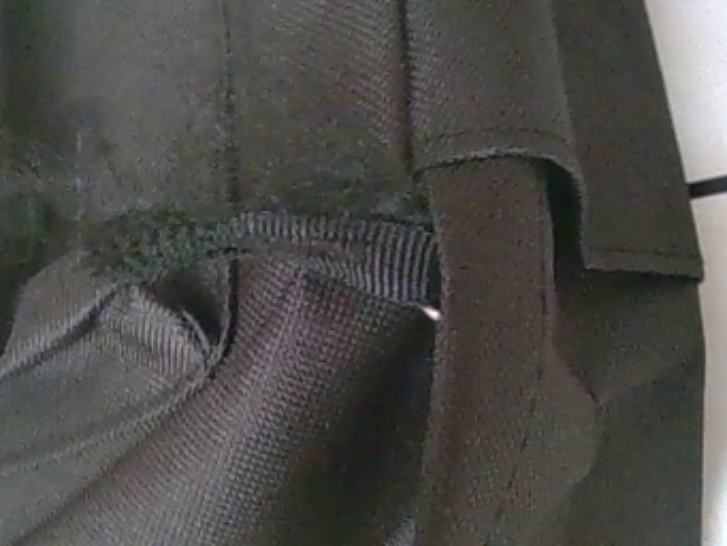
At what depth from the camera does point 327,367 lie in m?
0.153

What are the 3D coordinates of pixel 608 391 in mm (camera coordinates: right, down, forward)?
(52, 25, 176)

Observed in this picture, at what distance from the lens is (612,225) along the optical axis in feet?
0.584

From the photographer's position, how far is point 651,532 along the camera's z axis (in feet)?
0.572

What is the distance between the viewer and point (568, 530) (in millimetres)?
169

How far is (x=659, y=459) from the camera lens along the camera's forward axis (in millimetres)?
178

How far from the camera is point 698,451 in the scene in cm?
17.9

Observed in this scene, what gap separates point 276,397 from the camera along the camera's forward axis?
0.152m

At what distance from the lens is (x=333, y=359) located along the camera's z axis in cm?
15.3

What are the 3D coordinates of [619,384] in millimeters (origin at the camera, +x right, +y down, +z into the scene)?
(54, 24, 178)

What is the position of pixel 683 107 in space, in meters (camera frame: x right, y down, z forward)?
(0.074, -0.038, 0.199)

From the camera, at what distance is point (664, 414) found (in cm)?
18.0
